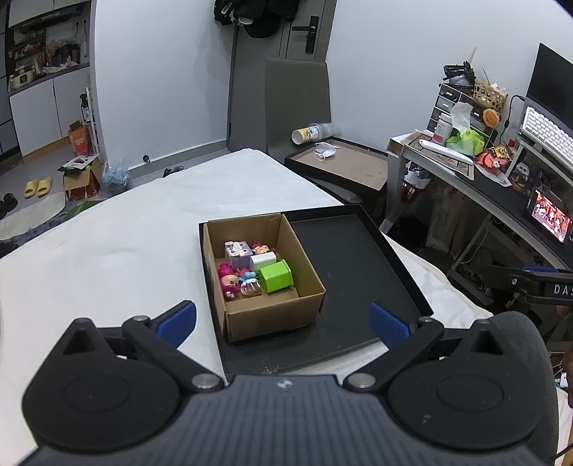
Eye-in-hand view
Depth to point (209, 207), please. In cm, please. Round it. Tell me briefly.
It's 67 centimetres away.
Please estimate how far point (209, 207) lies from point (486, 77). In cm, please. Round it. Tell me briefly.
Straight line: 102 centimetres.
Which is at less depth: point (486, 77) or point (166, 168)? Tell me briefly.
Point (486, 77), by the look of it.
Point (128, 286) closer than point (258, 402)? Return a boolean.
false
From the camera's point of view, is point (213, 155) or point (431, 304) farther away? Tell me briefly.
It's point (213, 155).
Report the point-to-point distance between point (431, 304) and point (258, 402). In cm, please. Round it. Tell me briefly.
Roughly 58 centimetres.
